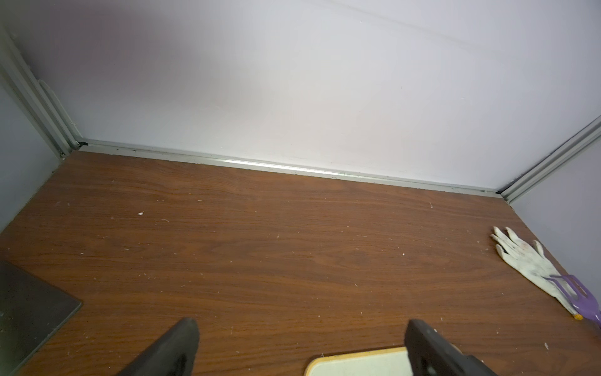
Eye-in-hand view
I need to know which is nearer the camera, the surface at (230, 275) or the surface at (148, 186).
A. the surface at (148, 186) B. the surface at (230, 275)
B

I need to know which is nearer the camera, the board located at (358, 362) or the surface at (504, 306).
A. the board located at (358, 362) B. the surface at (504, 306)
A

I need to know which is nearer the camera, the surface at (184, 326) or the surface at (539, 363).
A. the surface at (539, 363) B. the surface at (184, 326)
B

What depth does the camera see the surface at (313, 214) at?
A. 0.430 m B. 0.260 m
A

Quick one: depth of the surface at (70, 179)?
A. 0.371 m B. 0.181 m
A

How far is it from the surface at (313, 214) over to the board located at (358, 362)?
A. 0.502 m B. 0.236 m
B

